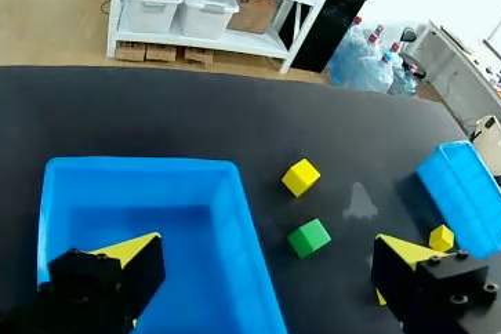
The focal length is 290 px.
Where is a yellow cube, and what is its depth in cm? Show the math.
Position in the image: (300, 177)
Endpoints: (288, 190), (312, 165)
Size in pixels = sqrt((312 - 288)^2 + (190 - 165)^2) = 35 px
True size ≈ 4.3 cm
Distance from the camera = focal length * true size / size in pixels = 290 * 4.3 / 35 = 35.6 cm
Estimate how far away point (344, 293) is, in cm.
28.9
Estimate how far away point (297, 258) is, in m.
0.300
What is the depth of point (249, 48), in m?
1.669
